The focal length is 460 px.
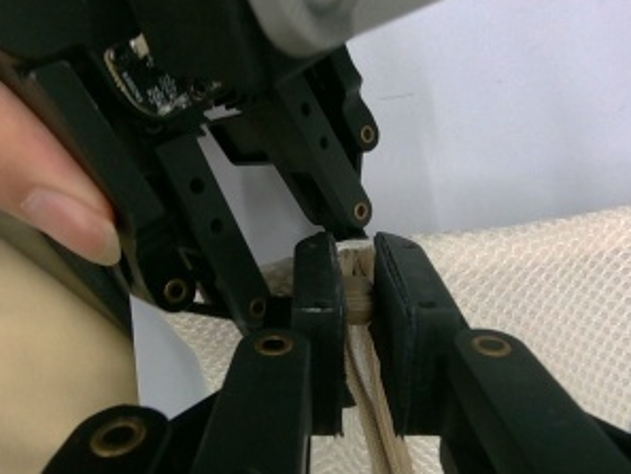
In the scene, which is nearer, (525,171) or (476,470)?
(476,470)

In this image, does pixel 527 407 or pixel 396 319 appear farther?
pixel 396 319

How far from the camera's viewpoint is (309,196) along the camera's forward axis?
0.15 meters

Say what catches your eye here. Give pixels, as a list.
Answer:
- zipper tape (374, 411)

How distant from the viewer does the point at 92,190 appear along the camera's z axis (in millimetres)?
81

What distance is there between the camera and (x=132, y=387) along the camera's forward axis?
0.733 feet

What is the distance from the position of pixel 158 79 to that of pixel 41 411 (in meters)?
0.19

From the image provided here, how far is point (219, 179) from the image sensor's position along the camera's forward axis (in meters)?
0.19

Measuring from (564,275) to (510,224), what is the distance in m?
0.03

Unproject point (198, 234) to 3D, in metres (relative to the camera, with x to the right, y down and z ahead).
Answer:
(-0.024, 0.000, 0.093)

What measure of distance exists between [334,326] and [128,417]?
39 mm

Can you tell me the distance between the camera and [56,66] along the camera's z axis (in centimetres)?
7.6

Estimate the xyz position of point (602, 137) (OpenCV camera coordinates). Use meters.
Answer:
(0.116, -0.040, 0.186)

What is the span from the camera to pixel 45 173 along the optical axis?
7.7 cm

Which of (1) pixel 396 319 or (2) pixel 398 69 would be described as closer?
(1) pixel 396 319

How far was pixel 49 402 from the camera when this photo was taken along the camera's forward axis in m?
0.21

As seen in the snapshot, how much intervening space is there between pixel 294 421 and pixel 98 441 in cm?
2.8

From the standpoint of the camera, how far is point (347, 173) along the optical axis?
131 millimetres
